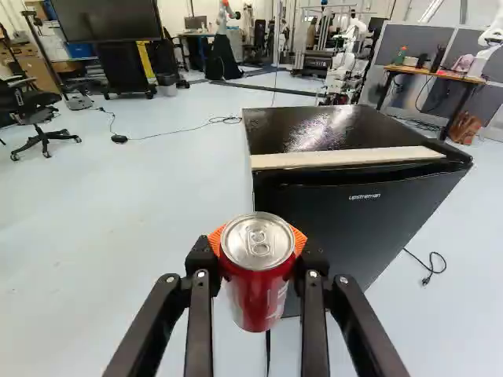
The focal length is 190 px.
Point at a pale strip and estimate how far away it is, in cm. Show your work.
Pixel: (346, 156)
Edge pixels: (250, 163), (438, 152)
Size in the image = sqrt((438 - 250)**2 + (163 - 152)**2) = 188 px
Physical size ~ 42.7 cm
Distance from the camera = focal length * physical size / size in the image = 190 * 42.7 / 188 = 43.2 cm
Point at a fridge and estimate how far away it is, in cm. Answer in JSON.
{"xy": [354, 228], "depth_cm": 47.1}
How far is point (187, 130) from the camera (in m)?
2.551
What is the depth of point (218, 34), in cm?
464.6
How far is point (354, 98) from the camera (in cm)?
290.8
